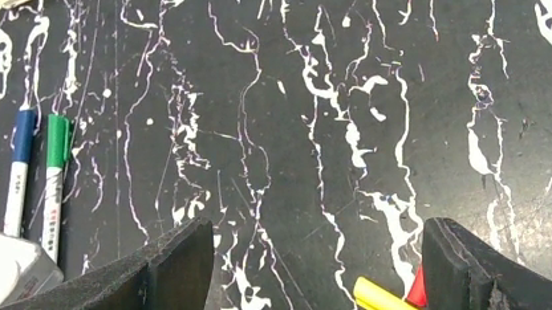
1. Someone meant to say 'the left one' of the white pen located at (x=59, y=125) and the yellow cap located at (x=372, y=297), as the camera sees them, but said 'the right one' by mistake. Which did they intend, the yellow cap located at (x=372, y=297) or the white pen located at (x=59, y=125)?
The white pen
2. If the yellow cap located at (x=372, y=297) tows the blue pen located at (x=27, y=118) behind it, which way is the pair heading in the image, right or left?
Right
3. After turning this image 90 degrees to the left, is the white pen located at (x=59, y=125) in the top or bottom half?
Bottom
